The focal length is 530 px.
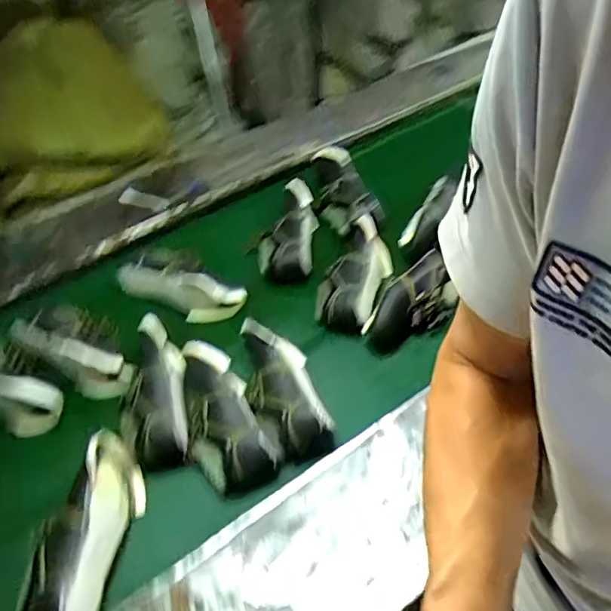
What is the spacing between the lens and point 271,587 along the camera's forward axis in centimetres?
73.7

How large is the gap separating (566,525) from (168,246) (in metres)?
1.18

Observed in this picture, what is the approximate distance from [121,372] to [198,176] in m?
0.60

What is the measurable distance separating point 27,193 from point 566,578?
1999 millimetres

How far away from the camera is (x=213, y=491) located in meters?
0.88

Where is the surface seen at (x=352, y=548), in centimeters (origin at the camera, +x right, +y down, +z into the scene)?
(6.8, 35.1, 76.2)

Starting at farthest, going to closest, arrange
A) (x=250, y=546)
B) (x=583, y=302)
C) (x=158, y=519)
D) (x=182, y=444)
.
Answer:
1. (x=182, y=444)
2. (x=158, y=519)
3. (x=250, y=546)
4. (x=583, y=302)

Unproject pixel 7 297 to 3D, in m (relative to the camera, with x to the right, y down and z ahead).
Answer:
(-0.681, -0.018, 1.209)

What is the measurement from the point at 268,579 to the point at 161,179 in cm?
100.7

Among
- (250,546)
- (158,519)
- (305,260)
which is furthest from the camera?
(305,260)

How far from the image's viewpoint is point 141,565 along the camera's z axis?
81.8 cm

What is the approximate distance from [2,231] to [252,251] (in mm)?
731

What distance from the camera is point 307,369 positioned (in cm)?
107.0

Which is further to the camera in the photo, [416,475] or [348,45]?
[348,45]

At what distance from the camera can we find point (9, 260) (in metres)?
1.24

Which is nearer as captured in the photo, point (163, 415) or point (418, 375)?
point (163, 415)

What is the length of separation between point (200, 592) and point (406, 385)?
20.55 inches

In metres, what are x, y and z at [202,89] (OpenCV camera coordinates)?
(-0.393, -0.825, 2.019)

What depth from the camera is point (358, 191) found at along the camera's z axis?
138.4cm

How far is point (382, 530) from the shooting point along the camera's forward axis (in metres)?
0.78

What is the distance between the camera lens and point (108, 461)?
90.3 cm

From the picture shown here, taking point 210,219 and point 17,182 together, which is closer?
point 210,219

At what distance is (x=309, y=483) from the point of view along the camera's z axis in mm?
821
